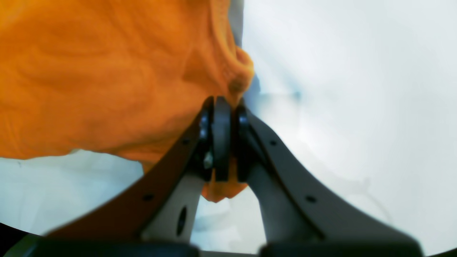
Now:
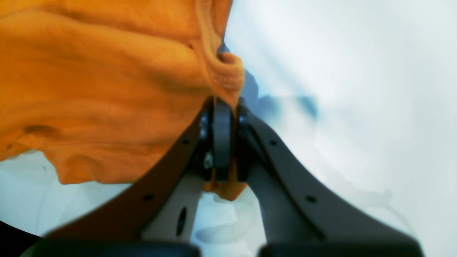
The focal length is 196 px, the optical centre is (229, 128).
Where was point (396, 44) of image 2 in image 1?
[336, 52]
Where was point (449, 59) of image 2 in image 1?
[379, 66]
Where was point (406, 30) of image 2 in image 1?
[343, 40]
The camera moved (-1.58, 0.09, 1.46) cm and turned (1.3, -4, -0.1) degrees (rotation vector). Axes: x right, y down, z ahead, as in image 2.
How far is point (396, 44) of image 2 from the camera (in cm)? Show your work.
Same point in image 1: (336, 52)
Lens distortion: small
Corrected for the turn = (336, 52) rotated by (-1.3, 4, 0.1) degrees = (354, 54)
Disparity in x = 354 - 396 = -42 px
Pixels from centre = 354 - 229 = 125 px
Depth = (focal length * move right - pixels from centre * move ahead) / disparity = (196 * (-1.58) - 125 * 1.46) / (-42) = (-309.68 - 182.5) / (-42) = -492.18 / (-42) = 11.7 cm
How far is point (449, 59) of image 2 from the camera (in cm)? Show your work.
Same point in image 1: (379, 66)
Lens distortion: too large to triangulate
Depth by eye ~ 10.9 cm
